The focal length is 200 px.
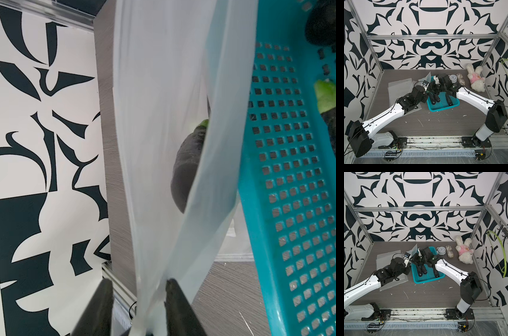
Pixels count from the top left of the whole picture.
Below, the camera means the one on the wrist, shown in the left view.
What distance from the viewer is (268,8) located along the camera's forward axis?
0.19 meters

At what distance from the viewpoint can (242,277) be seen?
293mm

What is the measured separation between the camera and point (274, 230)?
167 millimetres

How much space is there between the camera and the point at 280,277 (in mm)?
161

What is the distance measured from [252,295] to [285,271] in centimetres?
14.9

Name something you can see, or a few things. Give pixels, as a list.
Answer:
- eggplant (188, 168)

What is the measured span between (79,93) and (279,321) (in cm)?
65.0

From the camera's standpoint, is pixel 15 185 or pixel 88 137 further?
pixel 88 137

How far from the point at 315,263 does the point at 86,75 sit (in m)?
0.67

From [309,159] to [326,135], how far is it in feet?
0.10

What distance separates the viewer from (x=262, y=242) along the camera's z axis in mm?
162

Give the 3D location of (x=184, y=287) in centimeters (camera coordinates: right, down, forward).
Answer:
(0.8, 5.8, 10.6)

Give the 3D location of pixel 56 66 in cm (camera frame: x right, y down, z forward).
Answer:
(-32.3, -27.2, 55.1)

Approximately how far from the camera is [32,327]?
20.14 inches

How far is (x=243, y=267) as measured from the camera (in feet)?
0.95

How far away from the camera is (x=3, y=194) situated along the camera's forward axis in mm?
467

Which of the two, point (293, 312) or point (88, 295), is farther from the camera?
point (88, 295)

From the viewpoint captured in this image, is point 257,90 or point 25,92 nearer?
point 257,90
